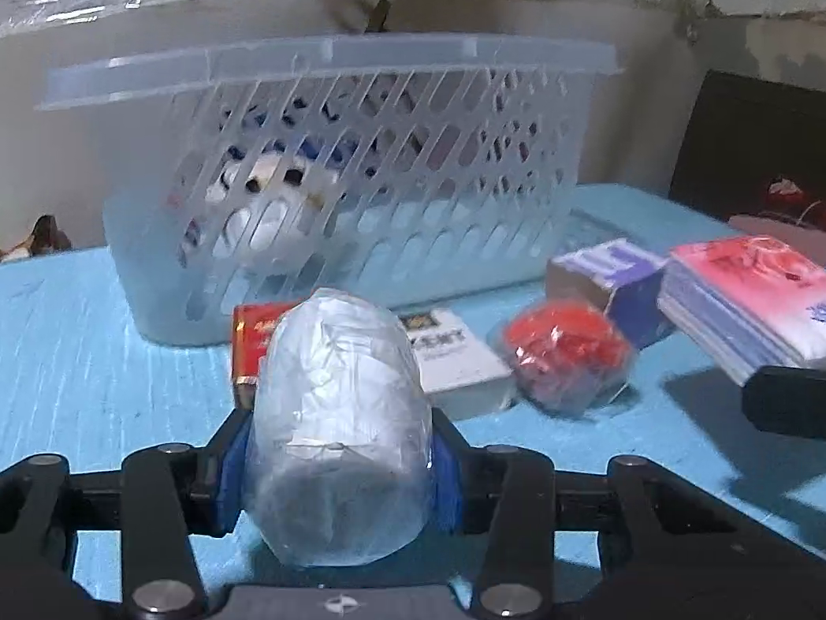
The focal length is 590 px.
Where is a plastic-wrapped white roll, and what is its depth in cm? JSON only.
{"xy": [337, 488], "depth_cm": 11.3}
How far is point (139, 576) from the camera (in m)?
0.064
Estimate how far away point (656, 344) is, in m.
0.241
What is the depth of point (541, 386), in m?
0.193
